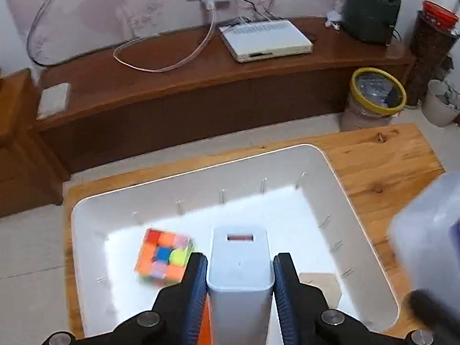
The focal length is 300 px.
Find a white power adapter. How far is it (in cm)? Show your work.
Position in the image: (240, 293)
Opposite edges: (209, 290), (272, 290)
Apparent span = 272 - 209 = 63 px
Actual span ~ 2.4 cm
Distance from the camera = focal length * actual span / apparent span = 300 * 2.4 / 63 = 11.4 cm
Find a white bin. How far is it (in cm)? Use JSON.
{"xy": [364, 250], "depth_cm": 30.9}
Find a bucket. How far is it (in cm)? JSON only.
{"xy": [376, 95], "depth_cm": 114.7}
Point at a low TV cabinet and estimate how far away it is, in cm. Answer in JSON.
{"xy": [219, 80], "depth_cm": 101.4}
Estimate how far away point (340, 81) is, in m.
1.200
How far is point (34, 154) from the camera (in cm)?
91.8
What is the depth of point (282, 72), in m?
1.063
